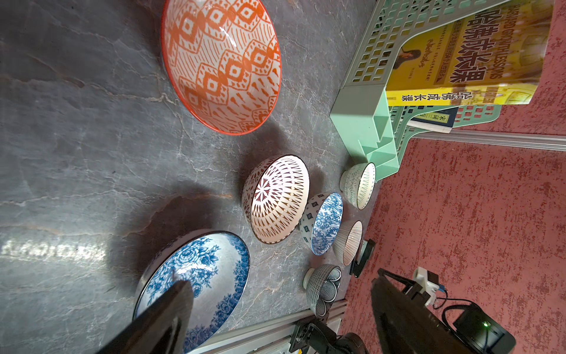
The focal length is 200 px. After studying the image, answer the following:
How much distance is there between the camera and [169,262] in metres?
0.211

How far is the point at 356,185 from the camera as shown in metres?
0.464

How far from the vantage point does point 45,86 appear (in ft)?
0.438

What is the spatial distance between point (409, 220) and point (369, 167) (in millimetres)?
426

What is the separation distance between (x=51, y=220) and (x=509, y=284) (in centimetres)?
100.5

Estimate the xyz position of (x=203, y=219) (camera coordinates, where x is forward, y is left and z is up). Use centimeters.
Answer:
(24.4, 9.4, -5.1)

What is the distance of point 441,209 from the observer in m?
0.742

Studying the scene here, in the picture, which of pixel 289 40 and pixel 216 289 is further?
pixel 289 40

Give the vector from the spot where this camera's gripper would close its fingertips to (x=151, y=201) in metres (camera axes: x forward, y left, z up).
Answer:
(0.101, 0.128, 0.026)

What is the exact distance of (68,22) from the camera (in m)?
0.136

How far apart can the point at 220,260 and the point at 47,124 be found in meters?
0.193

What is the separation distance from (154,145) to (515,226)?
0.983 meters

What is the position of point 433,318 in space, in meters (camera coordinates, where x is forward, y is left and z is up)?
(0.411, -0.317, -0.277)

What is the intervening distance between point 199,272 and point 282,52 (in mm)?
297

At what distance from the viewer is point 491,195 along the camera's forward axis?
67.9 cm

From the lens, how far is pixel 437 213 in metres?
0.746

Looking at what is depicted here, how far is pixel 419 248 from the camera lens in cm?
74.0

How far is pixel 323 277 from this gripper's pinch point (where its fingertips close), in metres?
0.380

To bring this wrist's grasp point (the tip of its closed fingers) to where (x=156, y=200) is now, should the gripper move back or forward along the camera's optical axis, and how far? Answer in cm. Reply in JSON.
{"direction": "forward", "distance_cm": 10.4}

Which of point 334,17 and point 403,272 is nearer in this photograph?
point 334,17

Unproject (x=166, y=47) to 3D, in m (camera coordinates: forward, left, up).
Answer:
(0.133, 0.076, 0.080)

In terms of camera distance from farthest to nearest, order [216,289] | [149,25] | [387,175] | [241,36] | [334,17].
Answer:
[387,175]
[334,17]
[216,289]
[241,36]
[149,25]

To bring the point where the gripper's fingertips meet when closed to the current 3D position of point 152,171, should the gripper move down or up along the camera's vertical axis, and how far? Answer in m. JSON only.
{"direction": "up", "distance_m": 0.054}

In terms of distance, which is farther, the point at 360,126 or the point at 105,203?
the point at 360,126

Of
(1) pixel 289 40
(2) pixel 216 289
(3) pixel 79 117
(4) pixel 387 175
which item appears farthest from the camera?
(4) pixel 387 175

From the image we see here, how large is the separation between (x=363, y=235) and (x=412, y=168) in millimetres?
342

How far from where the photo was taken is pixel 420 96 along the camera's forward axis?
0.354 m
